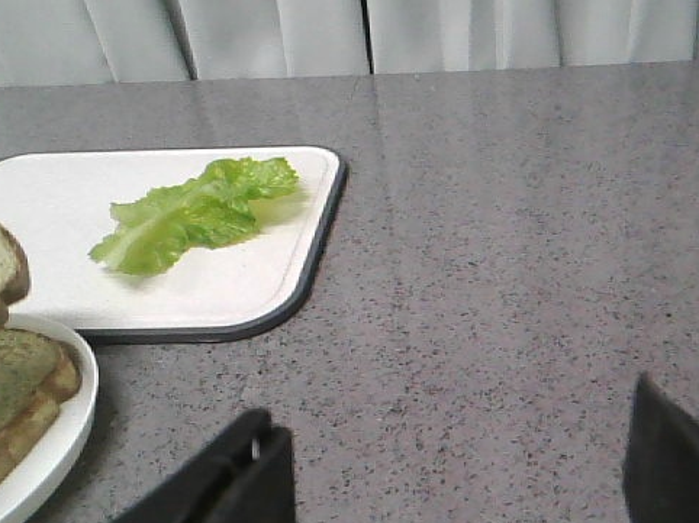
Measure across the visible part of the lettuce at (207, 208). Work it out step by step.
Actual size: about 14.9 cm
Edge pixels: (89, 256), (295, 173)
Apparent size = sqrt((295 - 89)^2 + (256 - 173)^2) = 222 px
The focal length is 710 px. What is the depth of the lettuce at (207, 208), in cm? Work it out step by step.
Depth = focal length * actual size / apparent size = 710 * 14.9 / 222 = 47.7 cm
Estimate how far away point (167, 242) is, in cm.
48.2
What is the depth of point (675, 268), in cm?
45.1
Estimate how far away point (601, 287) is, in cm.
44.0
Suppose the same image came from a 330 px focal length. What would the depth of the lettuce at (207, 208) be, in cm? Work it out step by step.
Depth = focal length * actual size / apparent size = 330 * 14.9 / 222 = 22.1 cm
